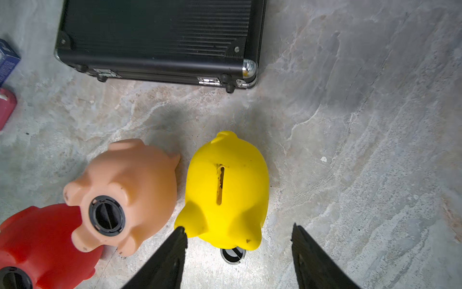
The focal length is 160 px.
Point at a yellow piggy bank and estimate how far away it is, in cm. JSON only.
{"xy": [222, 215], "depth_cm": 14.9}
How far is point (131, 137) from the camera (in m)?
0.280
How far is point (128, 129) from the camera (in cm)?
28.2
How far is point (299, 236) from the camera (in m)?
0.082
